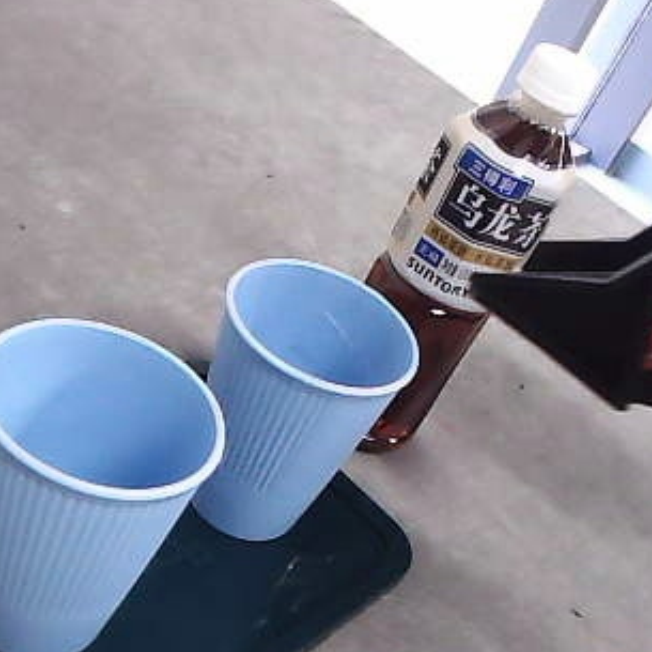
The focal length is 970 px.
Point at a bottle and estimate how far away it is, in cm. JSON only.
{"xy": [497, 176], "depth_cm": 41.9}
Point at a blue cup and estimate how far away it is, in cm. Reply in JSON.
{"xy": [97, 432], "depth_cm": 37.5}
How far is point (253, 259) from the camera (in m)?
0.64
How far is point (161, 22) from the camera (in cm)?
87.8
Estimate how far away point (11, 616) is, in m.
0.35
